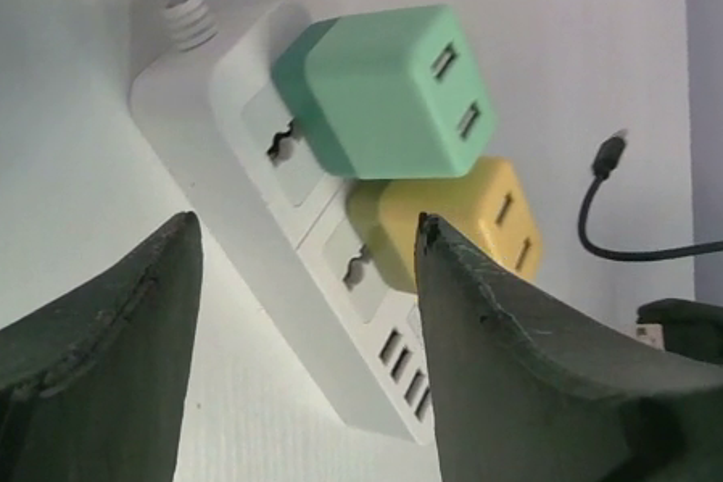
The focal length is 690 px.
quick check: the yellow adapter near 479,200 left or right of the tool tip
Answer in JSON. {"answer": "right"}
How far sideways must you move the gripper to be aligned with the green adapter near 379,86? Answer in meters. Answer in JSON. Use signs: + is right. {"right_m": 0.017}
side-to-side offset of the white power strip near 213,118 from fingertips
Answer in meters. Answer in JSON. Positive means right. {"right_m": -0.023}
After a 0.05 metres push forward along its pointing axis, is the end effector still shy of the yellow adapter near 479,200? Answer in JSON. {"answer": false}
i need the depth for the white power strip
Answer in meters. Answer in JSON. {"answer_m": 0.171}
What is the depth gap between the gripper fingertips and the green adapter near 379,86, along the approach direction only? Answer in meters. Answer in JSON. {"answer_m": 0.033}
